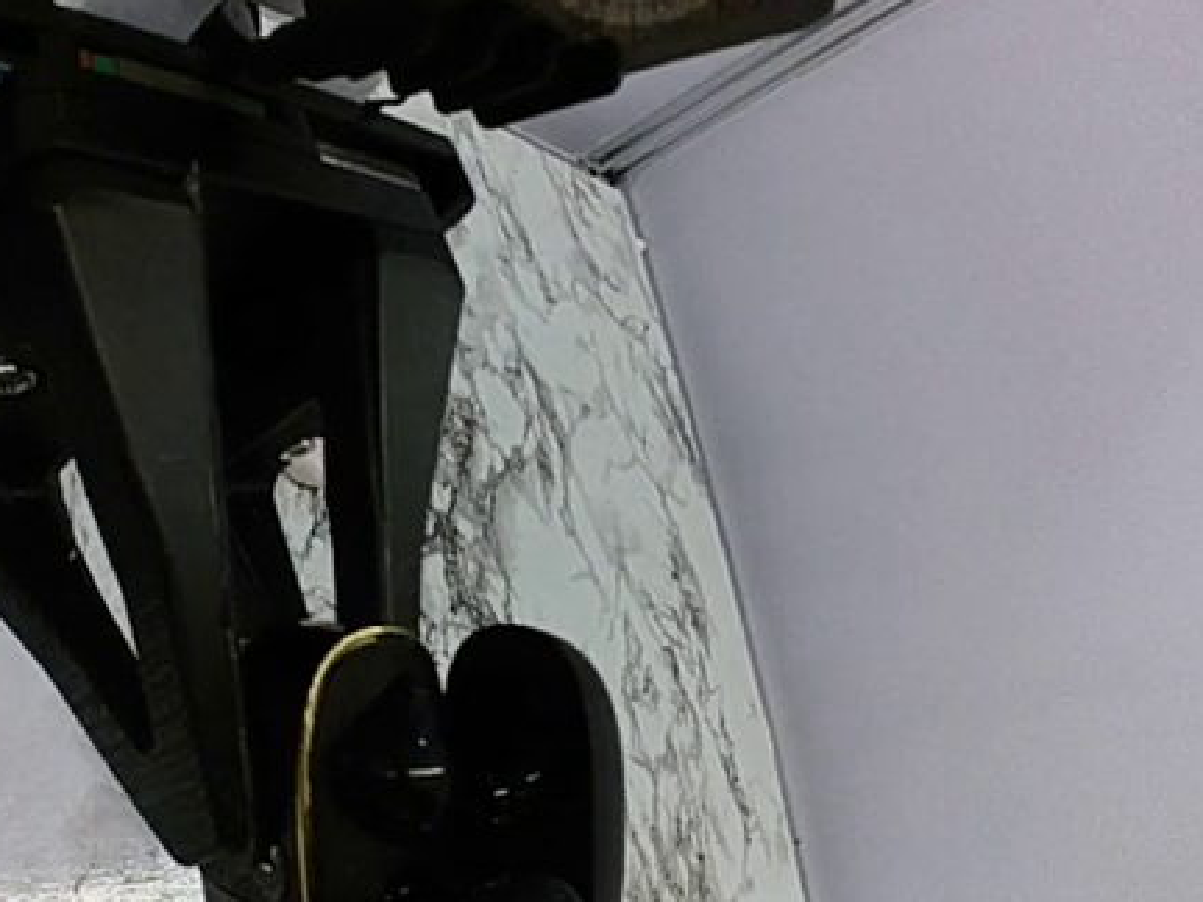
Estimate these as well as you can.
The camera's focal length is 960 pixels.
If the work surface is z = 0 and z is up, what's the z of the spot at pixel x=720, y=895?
0 mm
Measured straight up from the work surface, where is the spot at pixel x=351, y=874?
266 mm
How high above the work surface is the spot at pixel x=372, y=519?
268 mm
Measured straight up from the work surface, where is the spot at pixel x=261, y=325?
257 mm
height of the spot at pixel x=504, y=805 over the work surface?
276 mm
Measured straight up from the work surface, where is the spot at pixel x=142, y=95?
277 mm
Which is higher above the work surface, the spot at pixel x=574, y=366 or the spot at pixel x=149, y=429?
the spot at pixel x=149, y=429
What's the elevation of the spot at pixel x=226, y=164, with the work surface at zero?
277 mm
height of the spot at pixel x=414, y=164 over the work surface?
272 mm
